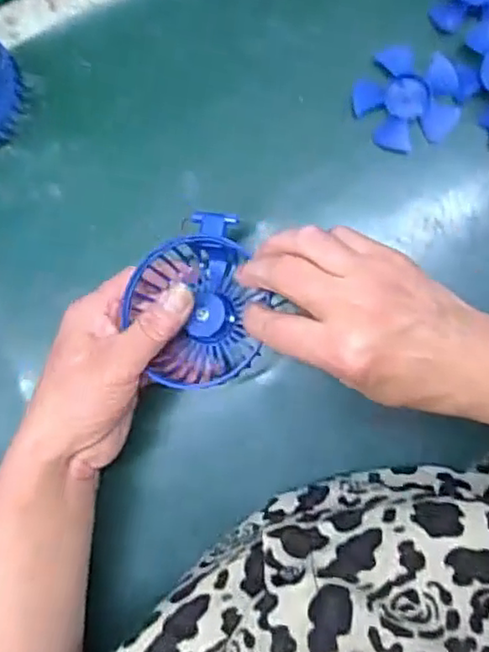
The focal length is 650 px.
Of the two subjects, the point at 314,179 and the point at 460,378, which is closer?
the point at 460,378

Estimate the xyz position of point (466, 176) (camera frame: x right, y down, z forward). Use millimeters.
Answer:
(152, -103, 424)

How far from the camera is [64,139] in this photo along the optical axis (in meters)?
0.456

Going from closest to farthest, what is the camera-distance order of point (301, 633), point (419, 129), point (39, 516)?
point (301, 633) → point (39, 516) → point (419, 129)

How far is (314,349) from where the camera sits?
1.067 feet

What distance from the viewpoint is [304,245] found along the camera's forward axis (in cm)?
33.2

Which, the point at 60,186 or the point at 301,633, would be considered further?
the point at 60,186

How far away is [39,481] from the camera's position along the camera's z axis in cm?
37.0

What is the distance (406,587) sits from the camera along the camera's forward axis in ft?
0.945

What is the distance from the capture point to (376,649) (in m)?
0.267

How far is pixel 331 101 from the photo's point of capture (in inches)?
17.09

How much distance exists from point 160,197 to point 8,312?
130mm

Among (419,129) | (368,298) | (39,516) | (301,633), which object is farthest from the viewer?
(419,129)

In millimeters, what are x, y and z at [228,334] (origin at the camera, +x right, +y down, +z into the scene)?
(-9, 3, 399)

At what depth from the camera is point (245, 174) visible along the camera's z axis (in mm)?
446

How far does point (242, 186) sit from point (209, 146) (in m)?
0.036

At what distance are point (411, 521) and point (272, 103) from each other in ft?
0.934

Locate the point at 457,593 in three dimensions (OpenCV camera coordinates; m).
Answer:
(0.088, 0.108, 0.276)

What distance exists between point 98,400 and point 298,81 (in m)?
0.251

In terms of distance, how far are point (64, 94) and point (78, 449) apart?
24.6 cm

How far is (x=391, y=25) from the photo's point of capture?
0.426 meters

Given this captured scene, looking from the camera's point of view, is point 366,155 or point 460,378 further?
point 366,155

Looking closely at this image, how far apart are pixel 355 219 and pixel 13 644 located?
12.68 inches
